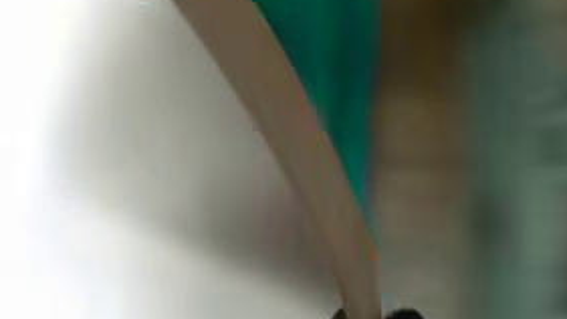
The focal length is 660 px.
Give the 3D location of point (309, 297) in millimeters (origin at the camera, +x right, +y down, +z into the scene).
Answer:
(4, 21, 101)

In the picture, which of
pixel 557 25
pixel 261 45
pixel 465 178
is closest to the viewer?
pixel 261 45

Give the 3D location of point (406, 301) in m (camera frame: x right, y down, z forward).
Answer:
(0.046, 0.052, 0.240)

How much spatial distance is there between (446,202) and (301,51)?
7.3 centimetres

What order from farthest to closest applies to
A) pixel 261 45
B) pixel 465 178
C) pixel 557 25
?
1. pixel 465 178
2. pixel 557 25
3. pixel 261 45

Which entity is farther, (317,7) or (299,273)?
(317,7)

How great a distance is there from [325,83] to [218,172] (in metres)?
0.13

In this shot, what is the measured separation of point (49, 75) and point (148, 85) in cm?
1.6

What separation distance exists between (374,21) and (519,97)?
0.179ft

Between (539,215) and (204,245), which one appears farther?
(539,215)

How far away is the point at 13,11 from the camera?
98 mm

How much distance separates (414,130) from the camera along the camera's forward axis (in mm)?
220

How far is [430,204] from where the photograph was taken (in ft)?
0.74

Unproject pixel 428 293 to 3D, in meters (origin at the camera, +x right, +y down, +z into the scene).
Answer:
(0.053, 0.048, 0.237)

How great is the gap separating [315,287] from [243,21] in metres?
0.04

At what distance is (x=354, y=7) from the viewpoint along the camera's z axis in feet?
0.70

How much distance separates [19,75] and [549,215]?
0.579 ft

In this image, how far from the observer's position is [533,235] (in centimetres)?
22.1

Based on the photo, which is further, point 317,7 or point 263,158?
point 317,7

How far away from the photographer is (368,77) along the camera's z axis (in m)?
0.22

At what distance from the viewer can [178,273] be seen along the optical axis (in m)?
0.11

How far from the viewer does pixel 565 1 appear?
19.8cm

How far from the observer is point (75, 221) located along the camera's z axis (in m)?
0.11
